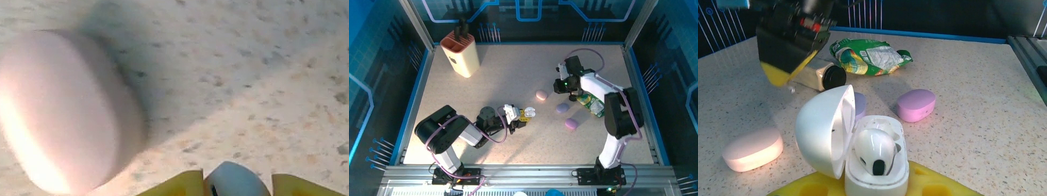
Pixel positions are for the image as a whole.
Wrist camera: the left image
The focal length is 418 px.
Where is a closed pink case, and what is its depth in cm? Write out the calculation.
Position in the image: (68, 110)
Endpoints: (18, 37), (109, 180)
Size in the image = √((109 − 18)² + (180 − 37)²) = 169 px
Physical size ≈ 5.8 cm
Distance = focal length × physical size / size in the image = 418 × 5.8 / 169 = 14.3 cm
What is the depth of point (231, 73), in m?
0.149
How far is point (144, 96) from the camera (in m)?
0.158
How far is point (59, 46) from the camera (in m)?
0.140
